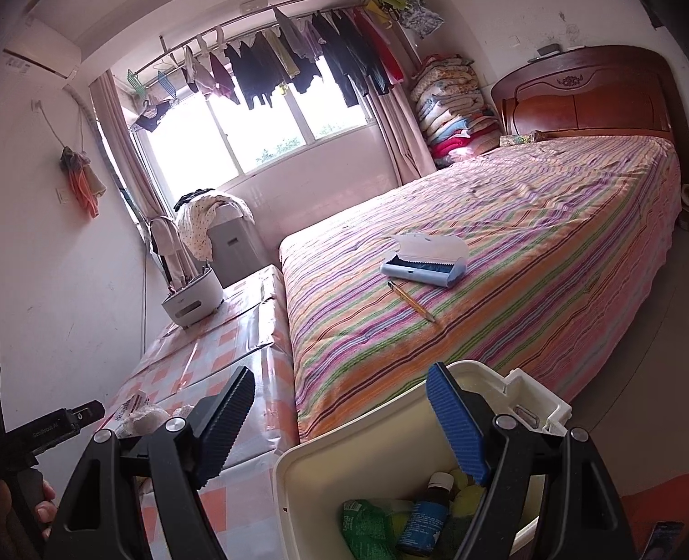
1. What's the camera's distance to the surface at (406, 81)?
~238 cm.
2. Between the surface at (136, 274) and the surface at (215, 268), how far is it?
~85 cm.
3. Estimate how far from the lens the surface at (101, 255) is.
~97 cm.
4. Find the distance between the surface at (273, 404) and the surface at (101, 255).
~130 cm.
